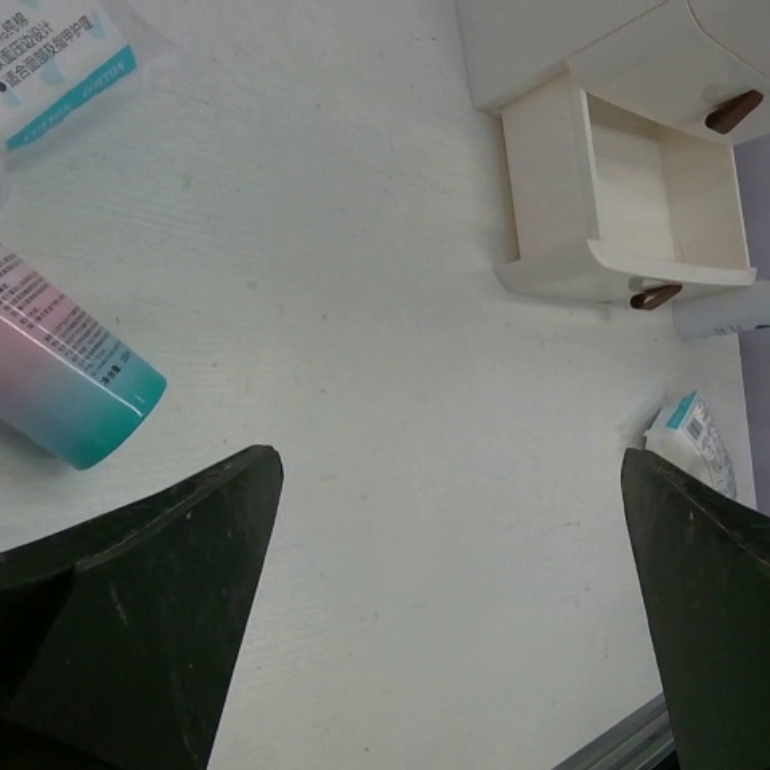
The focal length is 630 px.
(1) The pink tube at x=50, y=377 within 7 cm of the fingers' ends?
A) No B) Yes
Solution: A) No
